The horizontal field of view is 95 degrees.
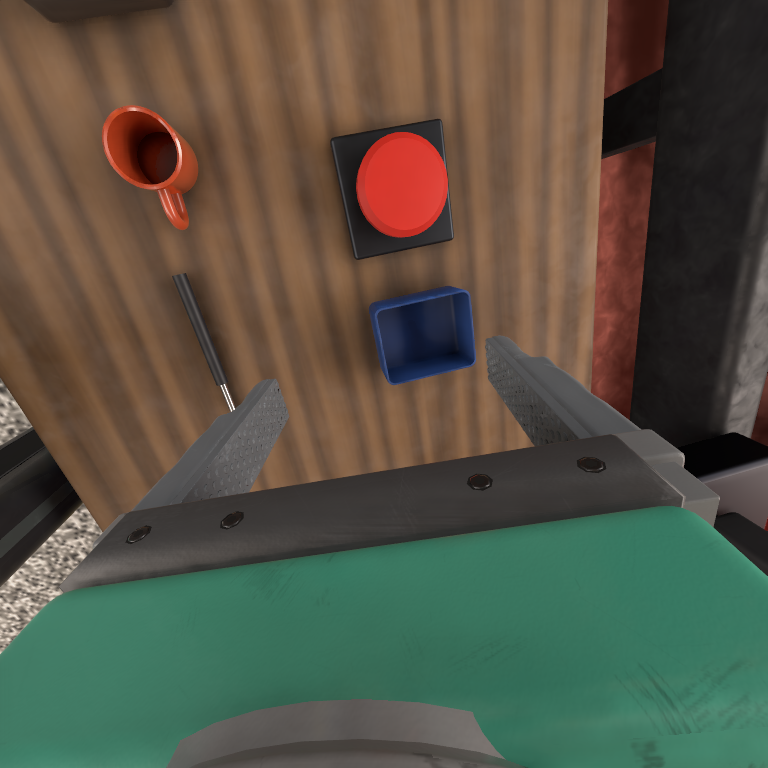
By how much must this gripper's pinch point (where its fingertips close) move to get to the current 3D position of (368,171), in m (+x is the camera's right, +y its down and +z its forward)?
(-0.015, -0.217, 0.174)

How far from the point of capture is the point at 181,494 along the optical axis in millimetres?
103

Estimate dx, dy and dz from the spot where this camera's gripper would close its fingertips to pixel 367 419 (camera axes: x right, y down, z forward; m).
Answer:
(-0.024, 0.056, 0.338)

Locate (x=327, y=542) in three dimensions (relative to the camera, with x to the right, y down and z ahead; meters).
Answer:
(-0.010, 0.028, 0.061)

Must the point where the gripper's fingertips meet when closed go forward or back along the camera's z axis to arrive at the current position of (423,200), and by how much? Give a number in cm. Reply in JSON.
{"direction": "forward", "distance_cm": 19.1}

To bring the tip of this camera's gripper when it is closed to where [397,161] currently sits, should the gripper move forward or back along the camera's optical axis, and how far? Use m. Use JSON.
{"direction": "forward", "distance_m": 0.174}

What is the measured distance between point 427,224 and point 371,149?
0.093 meters

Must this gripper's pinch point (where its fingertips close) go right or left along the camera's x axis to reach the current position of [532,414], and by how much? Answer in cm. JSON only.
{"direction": "right", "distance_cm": 5.4}

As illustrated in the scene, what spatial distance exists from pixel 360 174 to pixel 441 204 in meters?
0.093

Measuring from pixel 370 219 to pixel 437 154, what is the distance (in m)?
0.096

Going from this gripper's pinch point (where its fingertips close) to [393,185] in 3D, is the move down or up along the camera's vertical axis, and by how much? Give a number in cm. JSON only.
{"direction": "up", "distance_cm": 20.6}

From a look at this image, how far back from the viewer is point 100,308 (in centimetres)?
41.2

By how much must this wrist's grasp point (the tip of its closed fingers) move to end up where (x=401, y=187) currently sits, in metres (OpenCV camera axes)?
(0.019, -0.205, 0.182)

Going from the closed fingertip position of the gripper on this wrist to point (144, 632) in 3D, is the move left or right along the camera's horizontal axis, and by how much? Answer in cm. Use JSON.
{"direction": "left", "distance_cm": 3.4}

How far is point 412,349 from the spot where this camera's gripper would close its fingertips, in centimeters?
31.4

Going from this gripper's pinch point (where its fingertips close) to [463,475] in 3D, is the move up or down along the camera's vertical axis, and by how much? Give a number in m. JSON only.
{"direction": "down", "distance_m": 0.021}

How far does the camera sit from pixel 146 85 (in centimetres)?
35.0

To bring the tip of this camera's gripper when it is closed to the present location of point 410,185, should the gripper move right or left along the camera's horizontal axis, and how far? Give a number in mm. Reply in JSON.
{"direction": "right", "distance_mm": 29}

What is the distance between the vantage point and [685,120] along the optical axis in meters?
0.533

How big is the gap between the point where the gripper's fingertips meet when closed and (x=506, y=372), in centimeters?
6.6
